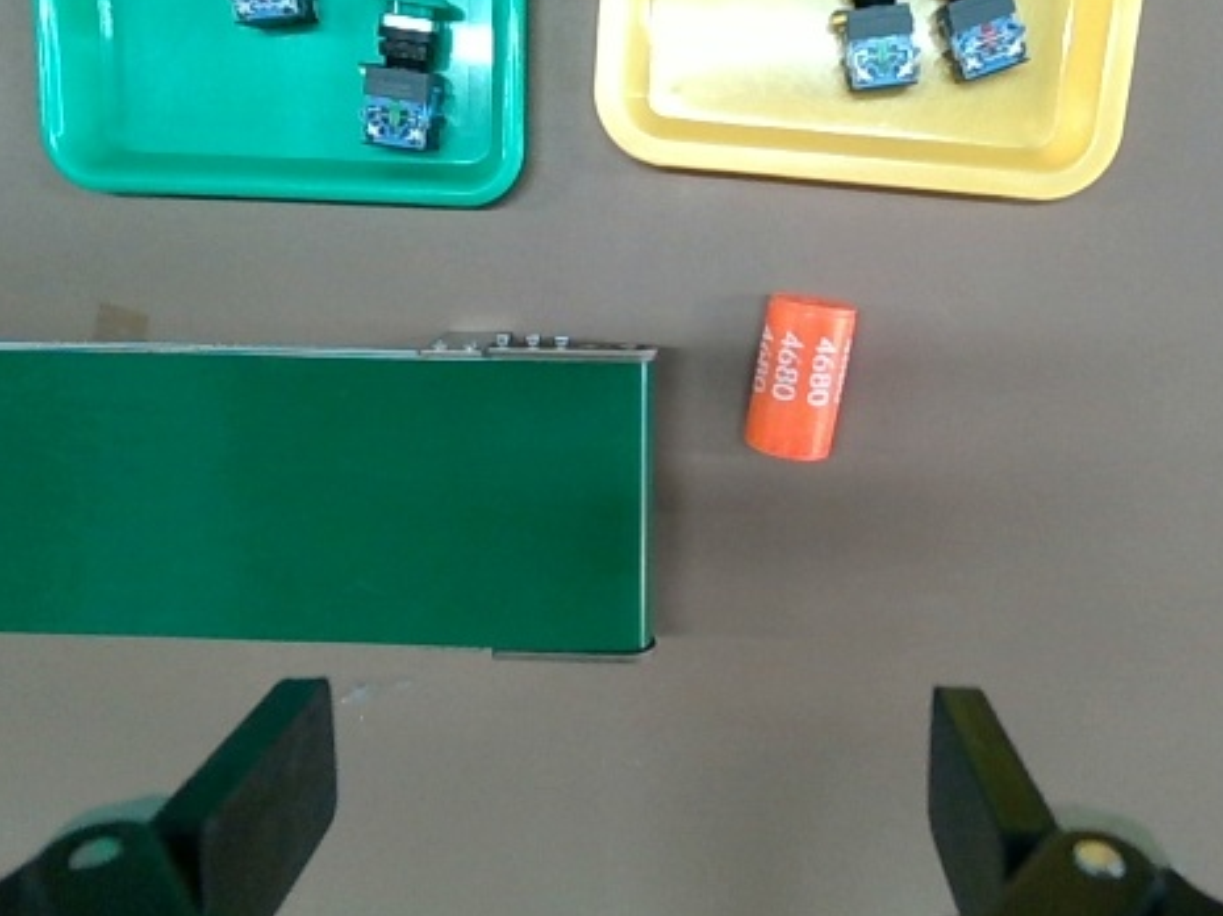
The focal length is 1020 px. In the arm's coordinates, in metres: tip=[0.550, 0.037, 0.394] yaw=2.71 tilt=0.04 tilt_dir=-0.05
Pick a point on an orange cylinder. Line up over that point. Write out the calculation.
Orange cylinder: pixel (803, 335)
Going straight down, the gripper lands at: (711, 354)
Offset right in the picture ≈ 0.048 m
Offset up in the picture ≈ 0.015 m
Picture right, in the arm's axes = (cos(yaw), sin(yaw)) = (cos(2.71), sin(2.71)) = (-0.908, 0.418)
Picture up, in the arm's axes = (-sin(yaw), cos(yaw)) = (-0.418, -0.908)
Move = offset right · picture right + offset up · picture up = 0.048 · (-0.908, 0.418) + 0.015 · (-0.418, -0.908) = (-0.050, 0.006) m
Goal = tip + move = (0.550, 0.037) + (-0.050, 0.006) = (0.500, 0.043) m
Length of the move = √((-0.050)² + 0.006²) = 0.050 m
Already lined up (within 0.02 m)? 0.050 ≥ 0.02, so no
